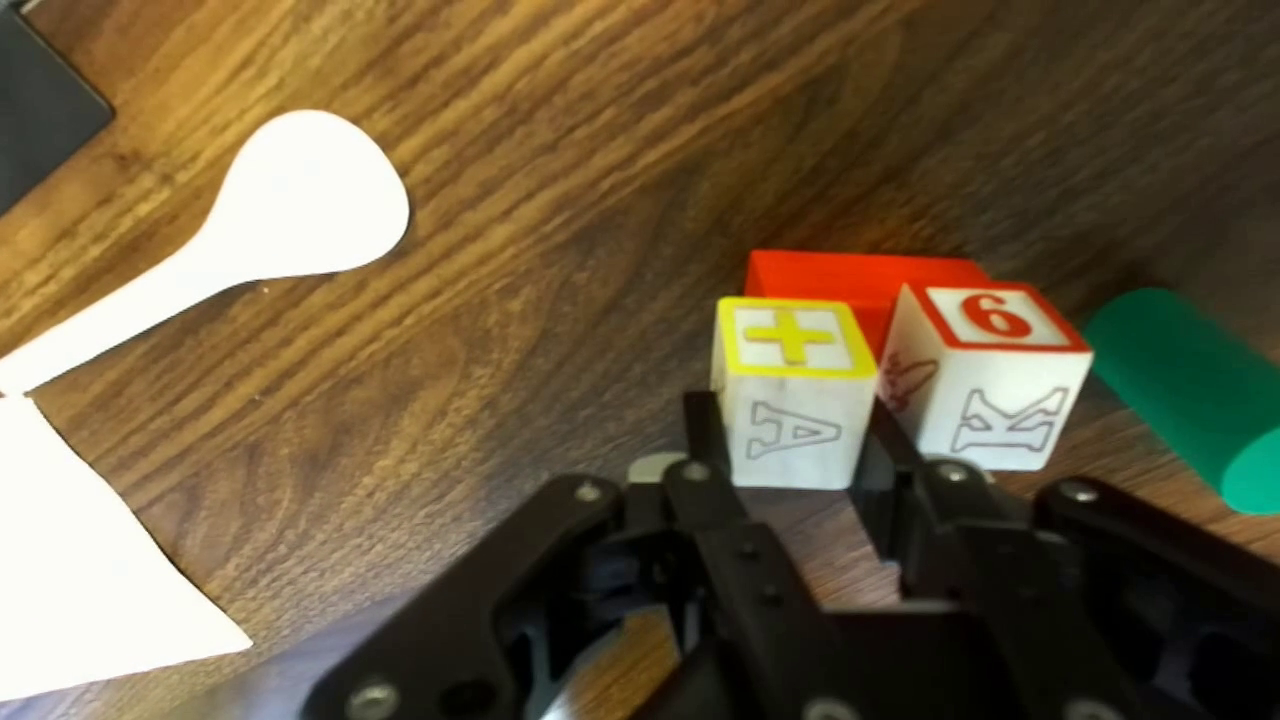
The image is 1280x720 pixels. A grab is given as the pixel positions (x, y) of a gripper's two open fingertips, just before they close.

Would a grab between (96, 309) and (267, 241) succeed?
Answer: No

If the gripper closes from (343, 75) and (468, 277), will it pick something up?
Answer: No

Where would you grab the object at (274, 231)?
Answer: [[153, 189], [253, 317]]

